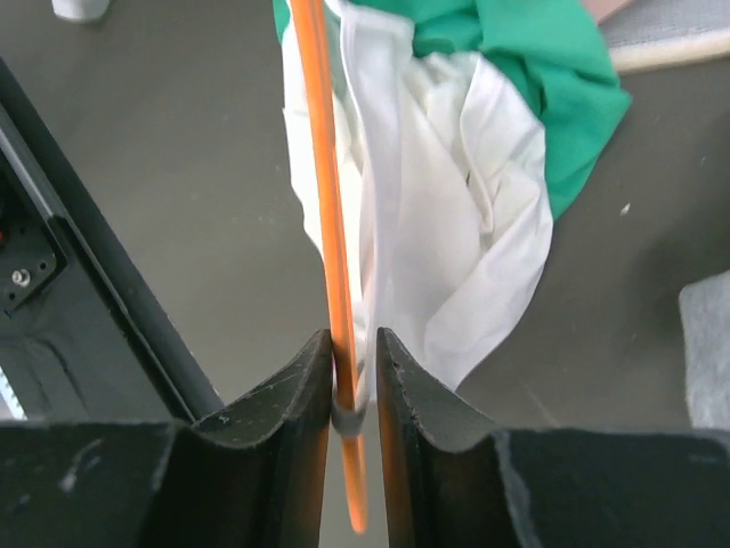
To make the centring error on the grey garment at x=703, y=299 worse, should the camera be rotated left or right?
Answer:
Left
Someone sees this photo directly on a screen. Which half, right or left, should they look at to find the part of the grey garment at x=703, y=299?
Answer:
Right
